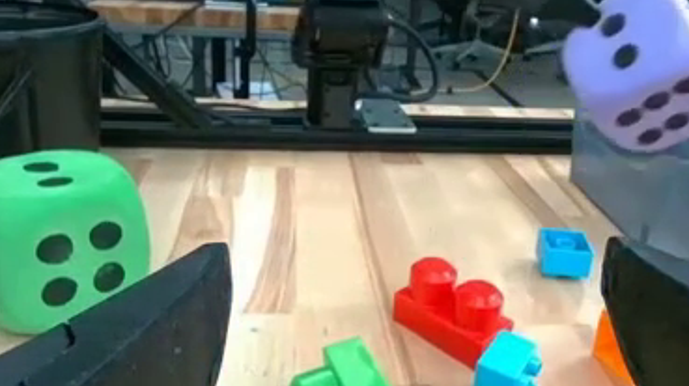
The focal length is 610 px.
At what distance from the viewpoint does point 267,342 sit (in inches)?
13.46

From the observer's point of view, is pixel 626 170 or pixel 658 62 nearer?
pixel 658 62

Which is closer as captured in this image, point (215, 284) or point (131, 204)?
point (215, 284)

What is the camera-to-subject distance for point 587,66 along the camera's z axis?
0.39 meters

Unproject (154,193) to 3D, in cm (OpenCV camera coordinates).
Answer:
(-15.7, 0.0, 51.2)

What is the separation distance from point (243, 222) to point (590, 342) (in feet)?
0.86

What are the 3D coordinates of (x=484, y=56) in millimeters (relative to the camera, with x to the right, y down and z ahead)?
(953, -927, 4054)

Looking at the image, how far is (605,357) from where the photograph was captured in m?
0.33

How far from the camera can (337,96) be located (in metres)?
0.61

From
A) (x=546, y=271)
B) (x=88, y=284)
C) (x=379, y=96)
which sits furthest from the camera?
(x=379, y=96)

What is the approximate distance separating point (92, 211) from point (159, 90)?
30.1 centimetres

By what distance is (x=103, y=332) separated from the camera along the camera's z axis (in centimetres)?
7.3

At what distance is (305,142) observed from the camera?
24.42 inches

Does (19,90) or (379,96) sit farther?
(379,96)

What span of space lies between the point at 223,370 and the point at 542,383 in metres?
0.17

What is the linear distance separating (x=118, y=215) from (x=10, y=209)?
51 millimetres

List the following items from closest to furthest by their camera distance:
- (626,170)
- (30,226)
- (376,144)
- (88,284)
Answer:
1. (30,226)
2. (88,284)
3. (626,170)
4. (376,144)

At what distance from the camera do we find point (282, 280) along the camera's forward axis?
15.77 inches

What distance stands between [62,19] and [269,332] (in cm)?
35.6

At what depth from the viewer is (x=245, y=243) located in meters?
0.44

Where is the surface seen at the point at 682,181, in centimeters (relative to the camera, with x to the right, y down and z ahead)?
(23.3, -0.8, 40.6)

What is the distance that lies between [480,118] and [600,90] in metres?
0.31

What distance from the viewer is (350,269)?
1.366 ft
